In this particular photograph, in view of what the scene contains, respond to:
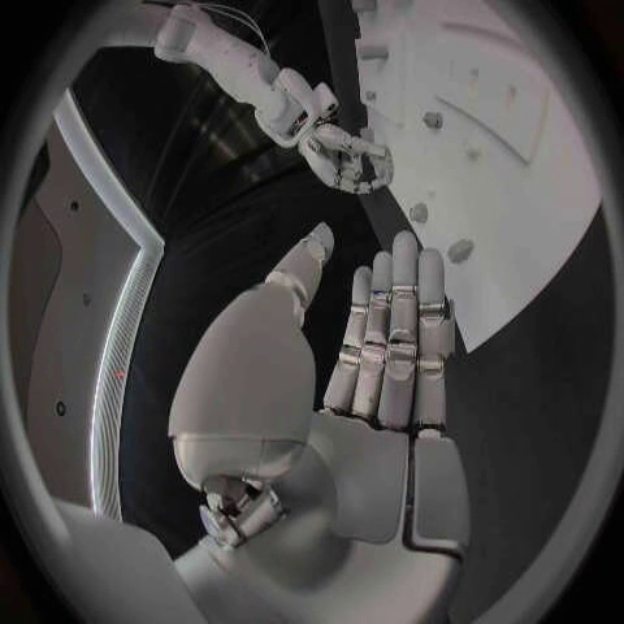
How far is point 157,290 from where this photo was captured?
3.814 ft

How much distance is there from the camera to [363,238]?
862mm

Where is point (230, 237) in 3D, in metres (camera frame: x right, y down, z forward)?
(-0.583, -0.414, 1.102)

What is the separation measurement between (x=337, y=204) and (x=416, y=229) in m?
0.841

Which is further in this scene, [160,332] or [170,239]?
[170,239]

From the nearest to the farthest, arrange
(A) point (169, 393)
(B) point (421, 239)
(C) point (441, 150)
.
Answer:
(C) point (441, 150) < (B) point (421, 239) < (A) point (169, 393)

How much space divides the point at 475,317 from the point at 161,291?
1.754 m

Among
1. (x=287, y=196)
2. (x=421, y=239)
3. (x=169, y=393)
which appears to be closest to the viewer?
(x=421, y=239)

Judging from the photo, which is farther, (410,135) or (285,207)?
(285,207)

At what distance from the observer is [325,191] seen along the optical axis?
1037 mm

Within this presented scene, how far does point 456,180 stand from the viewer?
4.96 inches

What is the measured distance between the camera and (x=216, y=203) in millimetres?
1262

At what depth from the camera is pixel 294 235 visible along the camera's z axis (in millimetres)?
957

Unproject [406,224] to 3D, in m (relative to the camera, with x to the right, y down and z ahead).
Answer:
(0.168, -0.132, 0.292)

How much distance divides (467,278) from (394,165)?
19.4 cm

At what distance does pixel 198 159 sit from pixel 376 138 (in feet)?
4.297

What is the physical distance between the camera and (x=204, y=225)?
126.7cm

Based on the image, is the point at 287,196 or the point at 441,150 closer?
the point at 441,150

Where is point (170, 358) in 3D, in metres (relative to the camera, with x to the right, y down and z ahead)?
(-0.916, 0.231, 0.892)

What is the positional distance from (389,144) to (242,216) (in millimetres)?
1179

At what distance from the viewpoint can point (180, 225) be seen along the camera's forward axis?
1.293 m

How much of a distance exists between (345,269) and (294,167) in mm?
856

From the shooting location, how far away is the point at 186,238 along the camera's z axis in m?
1.281
